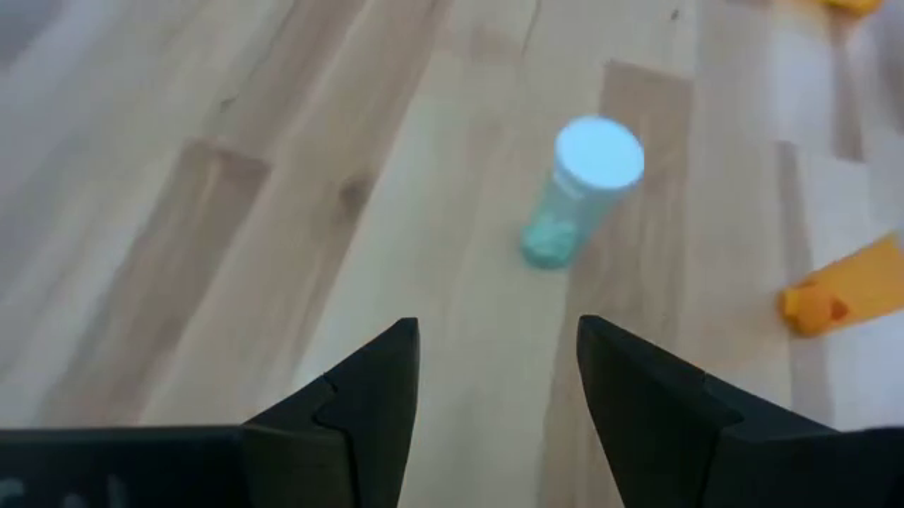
1. Determine whether the gripper fingers lie to the left or right of the pale green medicine bottle seen at column 598, row 170 in image coordinates.
A) left B) right
A
2. Is the gripper to the left or right of the orange bottle seen at column 849, row 294 in the image?
A) right B) left
B
3. Moving the pale green medicine bottle seen at column 598, row 170 toward the orange bottle seen at column 849, row 294: up or down, as seen in the picture?
A) up B) down
B
